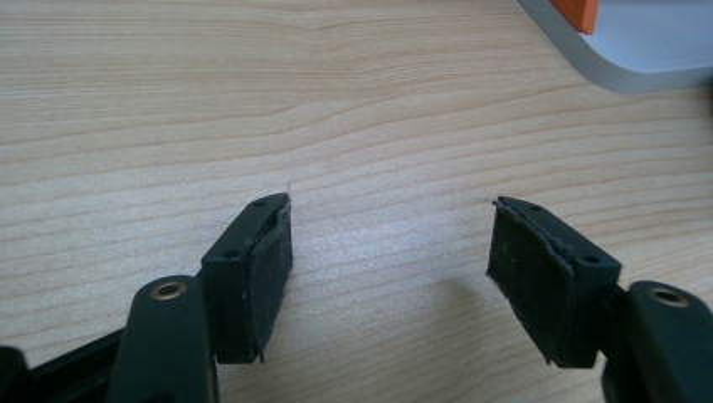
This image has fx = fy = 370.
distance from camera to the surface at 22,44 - 13.8 centimeters
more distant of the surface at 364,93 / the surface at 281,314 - the surface at 364,93
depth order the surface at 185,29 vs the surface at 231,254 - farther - the surface at 185,29
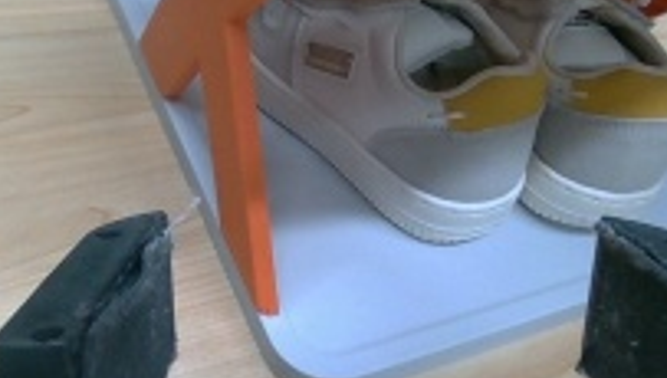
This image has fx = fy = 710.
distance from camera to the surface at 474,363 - 24.7 centimeters
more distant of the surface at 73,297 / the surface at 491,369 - the surface at 491,369
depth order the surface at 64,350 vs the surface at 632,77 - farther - the surface at 632,77
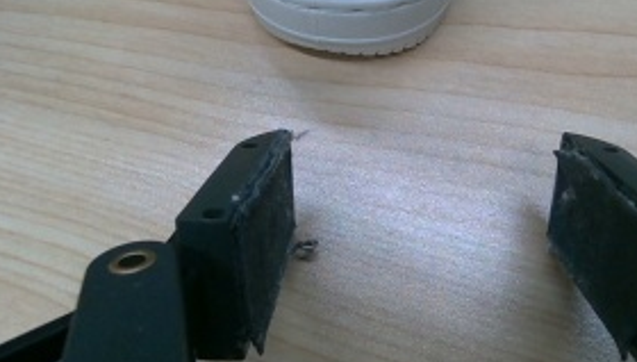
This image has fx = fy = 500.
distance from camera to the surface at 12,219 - 11.8 centimeters
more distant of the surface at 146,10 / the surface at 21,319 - the surface at 146,10
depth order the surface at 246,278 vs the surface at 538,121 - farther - the surface at 538,121
